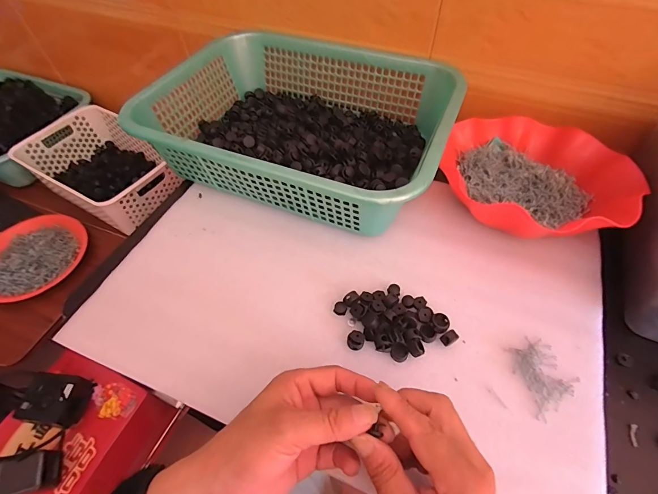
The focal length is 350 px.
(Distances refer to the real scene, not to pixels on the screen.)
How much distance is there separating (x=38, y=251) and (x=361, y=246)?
66.2 cm

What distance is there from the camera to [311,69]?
0.577m

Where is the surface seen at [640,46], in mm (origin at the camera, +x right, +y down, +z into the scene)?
(359, -231, 406)

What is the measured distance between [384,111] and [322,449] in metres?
0.480

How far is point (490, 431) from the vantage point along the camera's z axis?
1.015 ft

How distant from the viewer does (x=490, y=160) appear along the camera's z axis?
0.474 metres

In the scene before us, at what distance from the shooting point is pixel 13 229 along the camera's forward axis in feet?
2.334

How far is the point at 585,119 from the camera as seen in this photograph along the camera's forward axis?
49.5 cm

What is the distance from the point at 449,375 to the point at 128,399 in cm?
56.2

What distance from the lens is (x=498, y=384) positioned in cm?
32.7

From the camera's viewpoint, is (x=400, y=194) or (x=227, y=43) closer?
(x=400, y=194)

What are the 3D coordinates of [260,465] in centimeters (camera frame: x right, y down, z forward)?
(-4.5, 14.1, 22.8)

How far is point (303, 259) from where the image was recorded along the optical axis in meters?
0.425

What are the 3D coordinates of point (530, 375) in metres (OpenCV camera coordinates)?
(0.188, 0.120, 0.329)

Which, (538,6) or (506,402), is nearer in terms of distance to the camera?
(506,402)

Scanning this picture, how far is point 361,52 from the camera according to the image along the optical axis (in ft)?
1.705

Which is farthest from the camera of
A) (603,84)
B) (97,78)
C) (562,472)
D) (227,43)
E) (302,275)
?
(97,78)

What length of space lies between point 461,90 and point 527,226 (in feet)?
0.655

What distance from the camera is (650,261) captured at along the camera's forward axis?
13.84 inches

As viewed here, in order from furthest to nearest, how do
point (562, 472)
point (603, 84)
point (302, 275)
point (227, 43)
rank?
point (227, 43) > point (603, 84) > point (302, 275) > point (562, 472)

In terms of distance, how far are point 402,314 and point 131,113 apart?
15.80 inches

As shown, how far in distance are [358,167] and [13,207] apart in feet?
2.623

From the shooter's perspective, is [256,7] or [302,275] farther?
[256,7]
